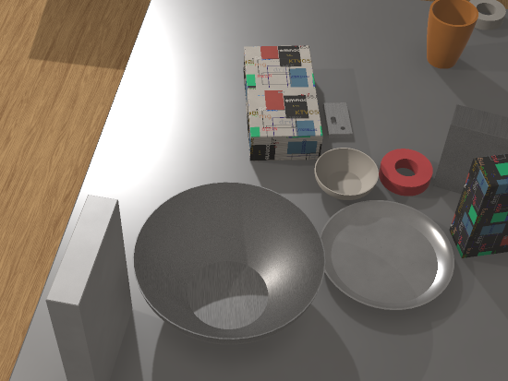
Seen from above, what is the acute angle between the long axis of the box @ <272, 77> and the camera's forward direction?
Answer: about 6 deg
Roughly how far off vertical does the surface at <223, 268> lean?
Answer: about 90 deg
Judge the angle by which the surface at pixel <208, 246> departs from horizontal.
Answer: about 43 deg
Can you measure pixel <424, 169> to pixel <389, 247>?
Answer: about 13.6 centimeters
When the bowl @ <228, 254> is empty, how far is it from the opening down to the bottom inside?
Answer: about 8.3 centimeters
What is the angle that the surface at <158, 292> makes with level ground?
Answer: about 50 deg
